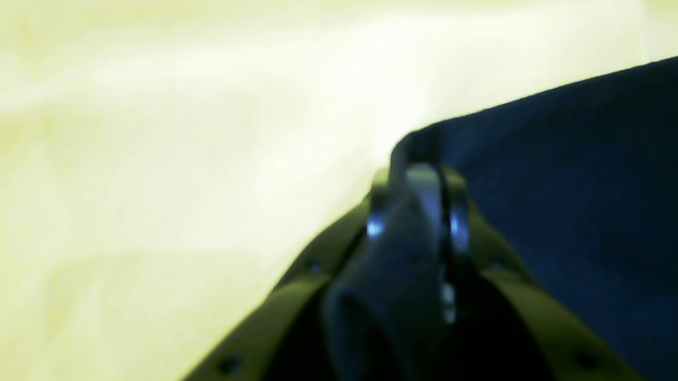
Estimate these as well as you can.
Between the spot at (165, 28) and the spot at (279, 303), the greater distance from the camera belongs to the spot at (165, 28).
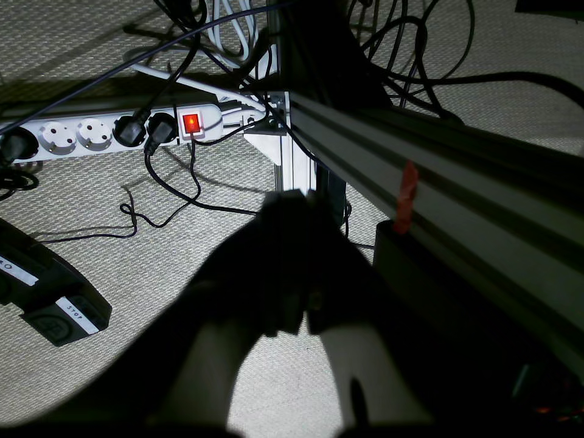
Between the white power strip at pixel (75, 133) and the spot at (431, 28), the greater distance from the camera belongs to the spot at (431, 28).
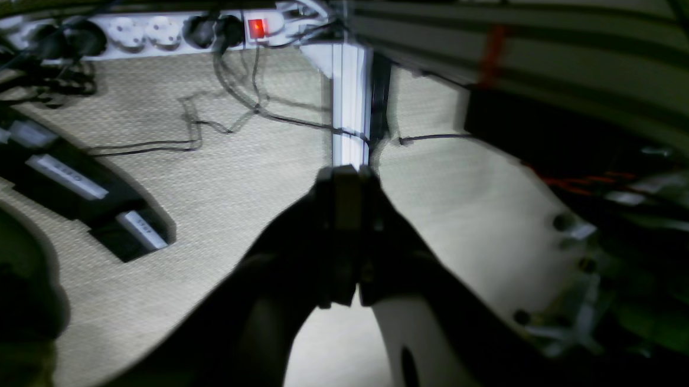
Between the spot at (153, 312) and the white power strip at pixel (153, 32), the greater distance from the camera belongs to the spot at (153, 312).
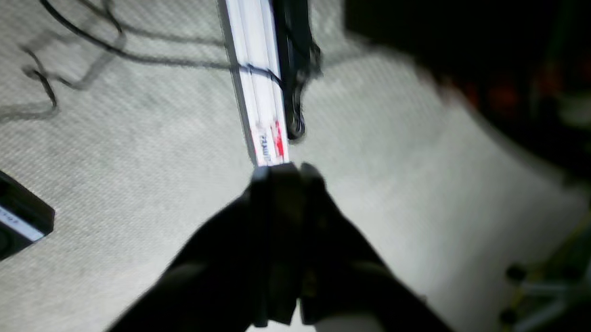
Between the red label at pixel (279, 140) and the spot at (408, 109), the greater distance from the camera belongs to the spot at (408, 109).
